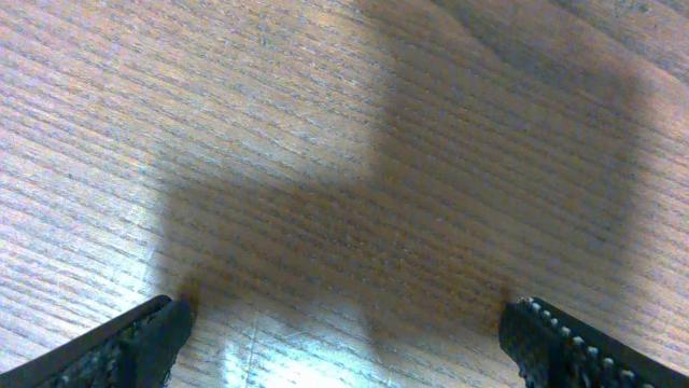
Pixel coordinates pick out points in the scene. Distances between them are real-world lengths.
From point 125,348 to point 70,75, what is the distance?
7.3cm

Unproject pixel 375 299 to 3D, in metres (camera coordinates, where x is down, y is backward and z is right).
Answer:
(0.029, -0.099, 0.008)

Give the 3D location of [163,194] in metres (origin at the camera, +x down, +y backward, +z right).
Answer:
(0.000, -0.096, -0.051)

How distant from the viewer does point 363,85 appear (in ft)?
0.314

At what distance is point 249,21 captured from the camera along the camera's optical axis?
9.4cm

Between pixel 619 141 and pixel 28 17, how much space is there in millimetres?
165

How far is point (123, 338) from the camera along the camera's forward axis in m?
0.074

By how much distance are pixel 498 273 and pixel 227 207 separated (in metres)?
0.079

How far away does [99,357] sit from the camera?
67 millimetres

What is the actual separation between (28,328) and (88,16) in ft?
0.286

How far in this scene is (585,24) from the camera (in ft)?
0.316

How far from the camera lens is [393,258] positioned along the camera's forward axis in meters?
0.098

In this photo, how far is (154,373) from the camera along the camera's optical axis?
0.280ft

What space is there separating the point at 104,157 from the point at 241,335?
62 mm

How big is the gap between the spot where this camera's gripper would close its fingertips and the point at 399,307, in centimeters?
1.6

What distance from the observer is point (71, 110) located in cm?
9.3

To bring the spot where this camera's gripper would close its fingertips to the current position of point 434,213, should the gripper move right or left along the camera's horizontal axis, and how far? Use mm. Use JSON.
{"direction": "right", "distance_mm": 25}

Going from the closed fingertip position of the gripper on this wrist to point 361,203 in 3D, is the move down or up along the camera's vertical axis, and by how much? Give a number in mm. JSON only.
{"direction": "up", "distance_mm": 31}

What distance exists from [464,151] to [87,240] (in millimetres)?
107

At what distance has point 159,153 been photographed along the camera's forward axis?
95mm

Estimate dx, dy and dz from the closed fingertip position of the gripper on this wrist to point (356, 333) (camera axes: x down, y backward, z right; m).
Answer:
(0.006, -0.004, 0.004)

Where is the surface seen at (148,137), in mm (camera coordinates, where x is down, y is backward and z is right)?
(-16, -94, -54)
